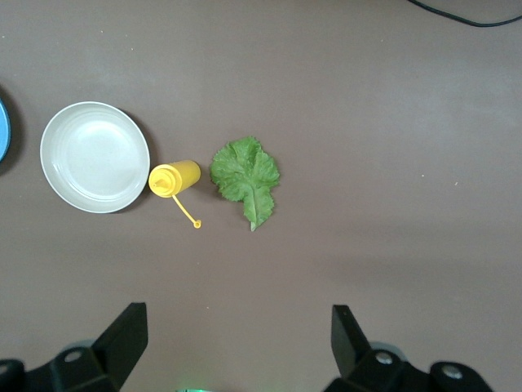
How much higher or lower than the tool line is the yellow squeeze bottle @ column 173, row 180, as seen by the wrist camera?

I'd say 5.0 centimetres up.

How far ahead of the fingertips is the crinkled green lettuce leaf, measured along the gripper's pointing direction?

About 41.5 centimetres, forward only.

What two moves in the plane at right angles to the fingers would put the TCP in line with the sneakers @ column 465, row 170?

I'd need a view that shows the sneakers, and this one doesn't.

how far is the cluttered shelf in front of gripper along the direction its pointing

There isn't a cluttered shelf in this view.

